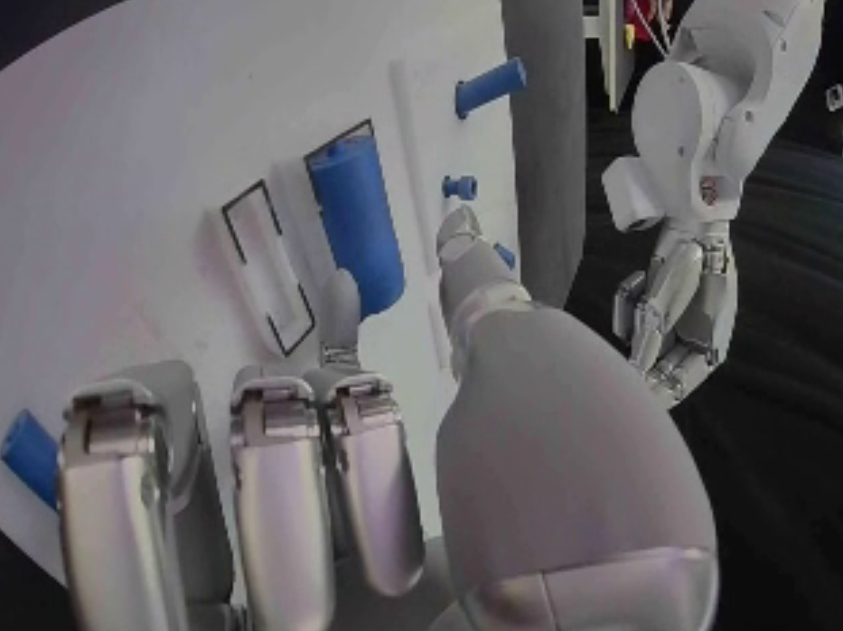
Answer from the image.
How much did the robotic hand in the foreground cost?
Can't tell from the photo.
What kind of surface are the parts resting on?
A smooth white board or tabletop.
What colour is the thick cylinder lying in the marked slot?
The thick cylinder is blue.
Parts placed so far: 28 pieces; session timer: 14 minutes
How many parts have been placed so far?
So far, 28 pieces have been placed.
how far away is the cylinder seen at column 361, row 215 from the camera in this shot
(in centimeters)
13.8 centimetres.
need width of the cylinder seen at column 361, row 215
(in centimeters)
2.6 centimetres.
